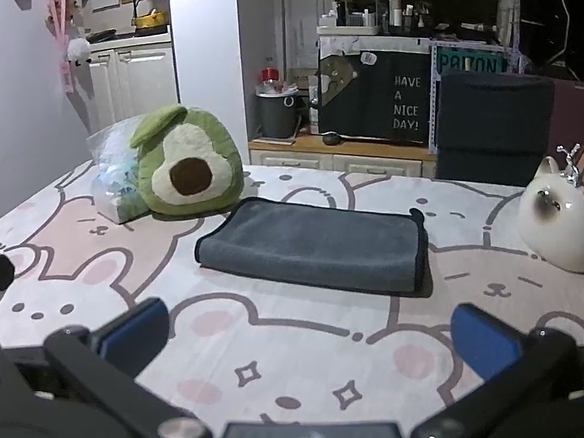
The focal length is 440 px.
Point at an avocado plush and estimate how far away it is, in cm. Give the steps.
Location: (189, 159)
Edges: (139, 167), (237, 150)
Apparent span = sqrt((237 - 139)^2 + (167 - 150)^2) = 99 px
Real span ≈ 17.0 cm
Distance = focal length * real span / apparent span = 440 * 17.0 / 99 = 75.6 cm
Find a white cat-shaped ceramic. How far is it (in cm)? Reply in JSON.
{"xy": [568, 225], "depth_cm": 51.2}
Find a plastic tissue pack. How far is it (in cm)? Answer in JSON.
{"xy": [117, 199], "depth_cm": 68.1}
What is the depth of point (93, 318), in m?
0.487
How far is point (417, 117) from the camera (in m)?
2.274
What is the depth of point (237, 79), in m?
2.369
